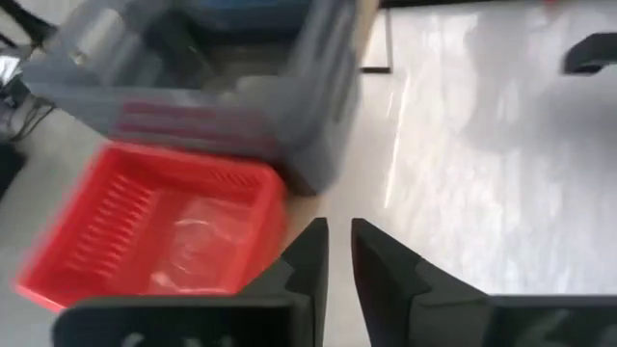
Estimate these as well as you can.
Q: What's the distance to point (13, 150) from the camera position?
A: 2.03 m.
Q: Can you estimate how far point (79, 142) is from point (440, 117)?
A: 2.30 m.
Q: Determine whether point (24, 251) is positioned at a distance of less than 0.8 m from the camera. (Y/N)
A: N.
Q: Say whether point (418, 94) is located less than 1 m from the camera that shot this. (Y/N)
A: Y.
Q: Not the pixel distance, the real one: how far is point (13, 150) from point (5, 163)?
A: 0.14 m.
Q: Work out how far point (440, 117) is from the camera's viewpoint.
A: 0.41 m.
